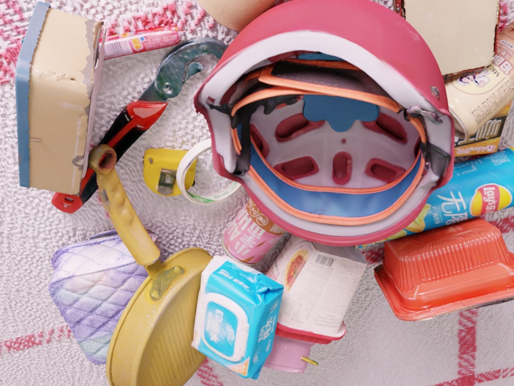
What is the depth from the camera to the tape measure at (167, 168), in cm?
58.5
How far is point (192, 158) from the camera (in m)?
0.575
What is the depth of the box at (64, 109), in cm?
46.3
